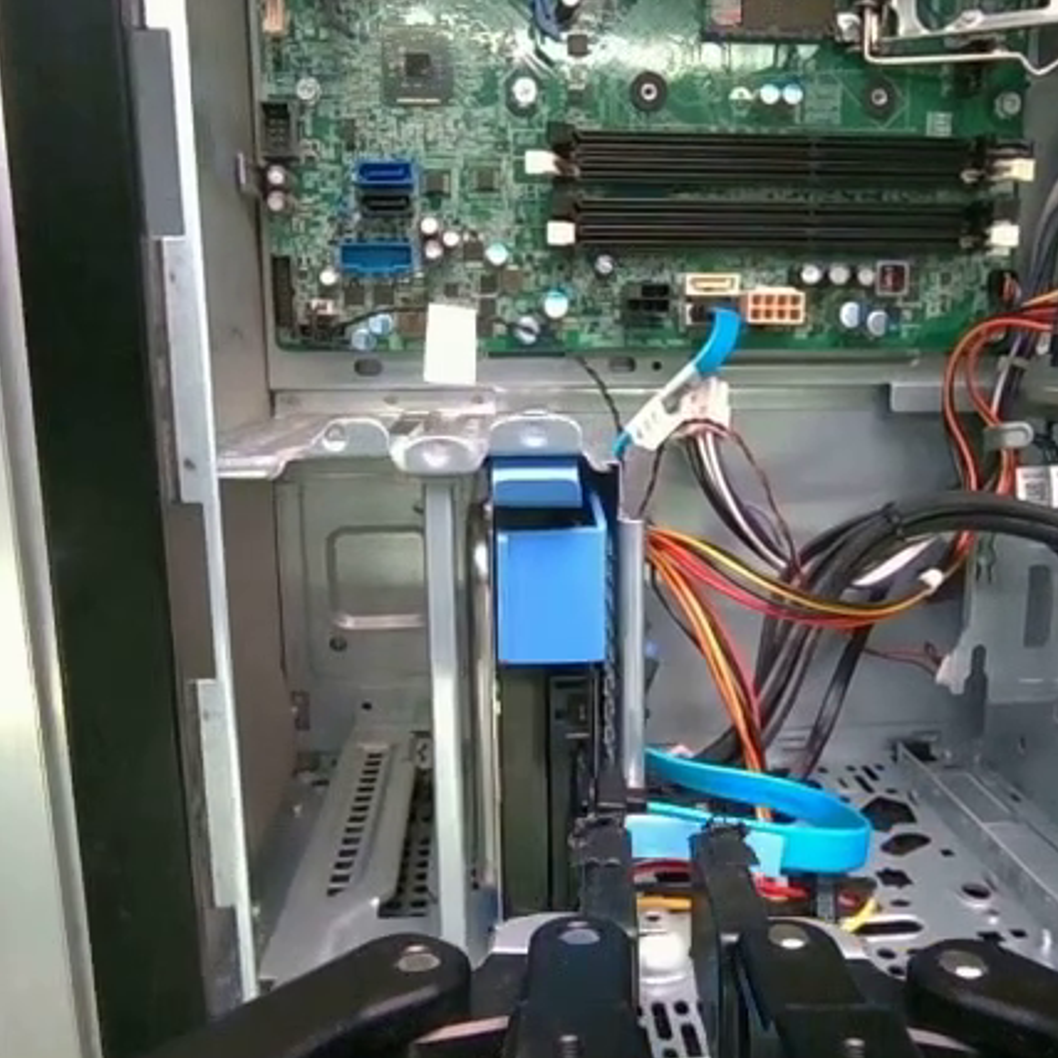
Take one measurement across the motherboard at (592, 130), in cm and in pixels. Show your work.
Actual size ≈ 25.1 cm
Edges: (261, 130), (1019, 130)
Size in pixels = 1019 - 261 = 758 px
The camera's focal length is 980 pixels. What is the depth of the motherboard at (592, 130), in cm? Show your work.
Distance = focal length × actual size / size in pixels = 980 × 25.1 / 758 = 32.5 cm
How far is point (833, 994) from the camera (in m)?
0.101
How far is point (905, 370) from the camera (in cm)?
35.3
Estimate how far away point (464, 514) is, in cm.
19.8
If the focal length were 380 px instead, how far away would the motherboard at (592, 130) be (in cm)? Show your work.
Distance = focal length × actual size / size in pixels = 380 × 25.1 / 758 = 12.6 cm
